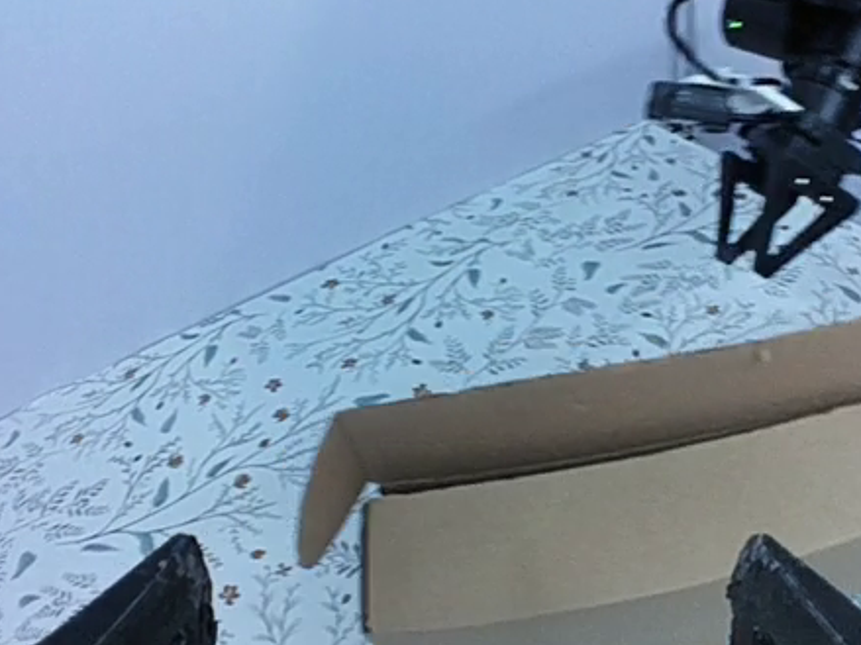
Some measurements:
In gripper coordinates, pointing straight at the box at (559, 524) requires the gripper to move down.
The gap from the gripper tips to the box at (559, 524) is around 0.174 meters.
